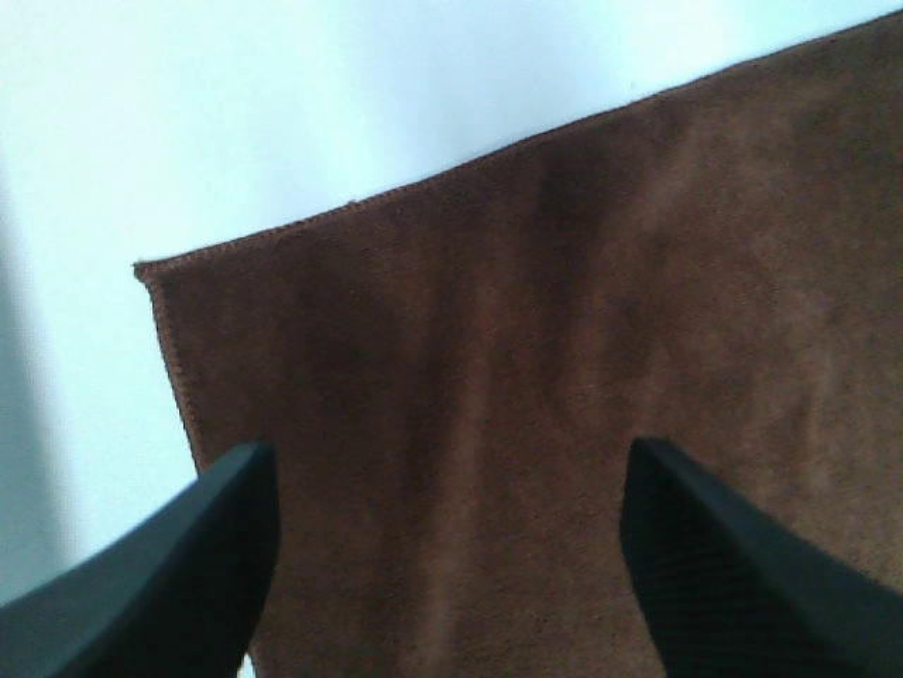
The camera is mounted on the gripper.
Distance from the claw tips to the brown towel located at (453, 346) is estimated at 11.1 centimeters.
